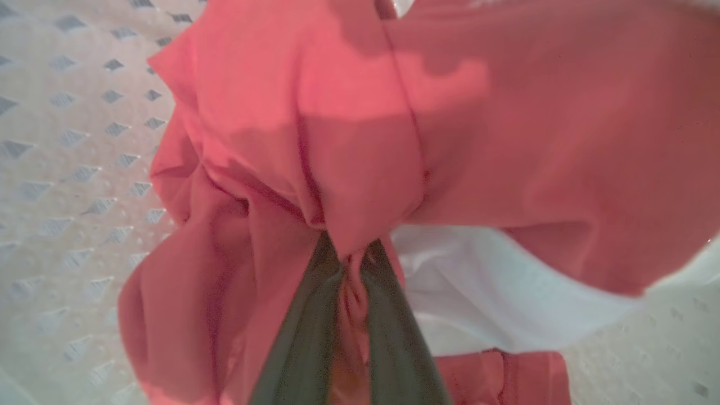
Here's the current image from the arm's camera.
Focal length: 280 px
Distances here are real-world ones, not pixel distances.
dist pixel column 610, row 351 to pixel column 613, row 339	10 mm
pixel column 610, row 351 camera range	167 mm
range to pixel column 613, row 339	164 mm
